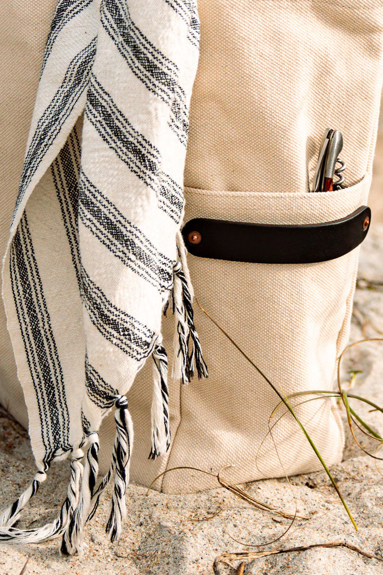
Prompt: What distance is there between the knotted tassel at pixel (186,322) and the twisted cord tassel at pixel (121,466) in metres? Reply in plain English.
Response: Roughly 0.115 m in a straight line.

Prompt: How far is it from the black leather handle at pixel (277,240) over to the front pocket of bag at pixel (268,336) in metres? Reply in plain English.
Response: I get 0.079 m.

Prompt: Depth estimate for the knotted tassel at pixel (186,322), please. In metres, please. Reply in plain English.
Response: About 0.637 m from the camera.

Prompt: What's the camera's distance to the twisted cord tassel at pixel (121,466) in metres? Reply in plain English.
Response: Maybe 0.608 m.

